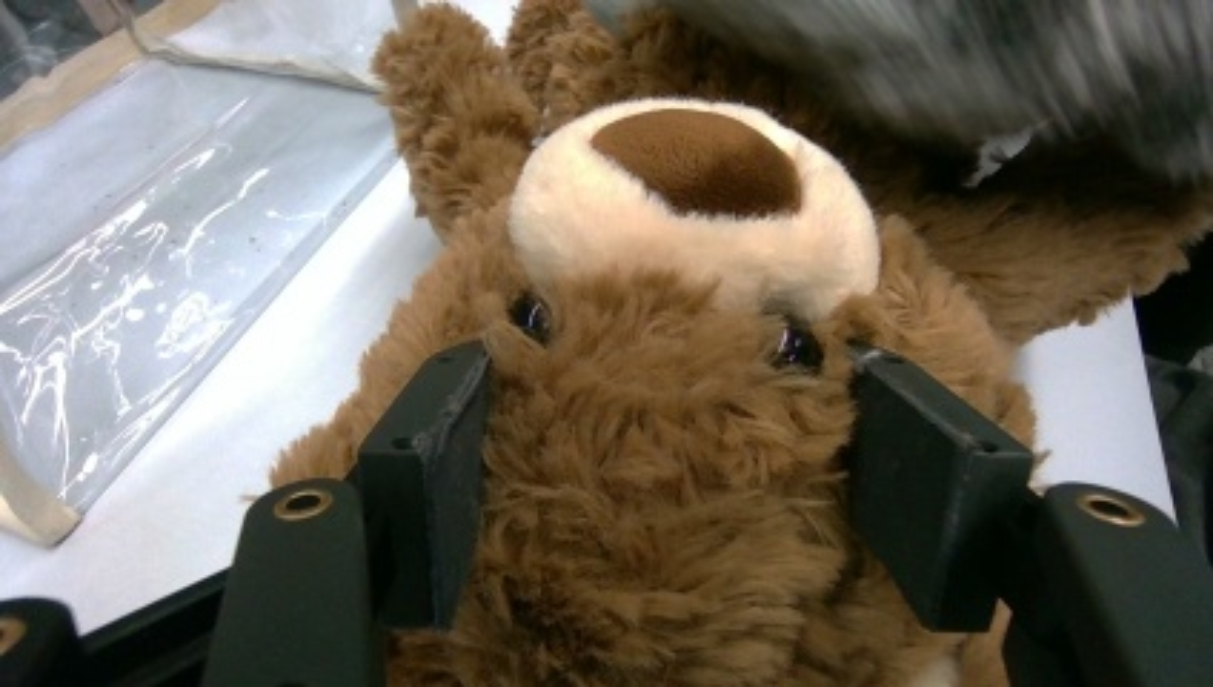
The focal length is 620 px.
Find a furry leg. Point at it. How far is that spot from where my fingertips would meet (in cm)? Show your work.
Where the fingertips would meet: pixel (659, 385), depth: about 11.4 cm
Furry leg: pixel (462, 107), depth: about 17.9 cm
Ahead = object depth - fingertip depth = 17.9 - 11.4 = 6.5 cm
Right of the fingertips: about -5.2 cm
Down from the fingertips: about -7.6 cm
Distance = sqrt(ahead^2 + right^2 + down^2) = sqrt(6.5^2 + (-5.2)^2 + (-7.6)^2) = 11.3 cm
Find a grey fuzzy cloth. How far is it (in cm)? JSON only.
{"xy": [965, 70], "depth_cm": 12.8}
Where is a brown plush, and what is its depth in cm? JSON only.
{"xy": [676, 571], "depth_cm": 8.1}
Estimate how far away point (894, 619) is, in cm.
8.3
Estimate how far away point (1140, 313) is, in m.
0.431
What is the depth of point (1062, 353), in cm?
21.3
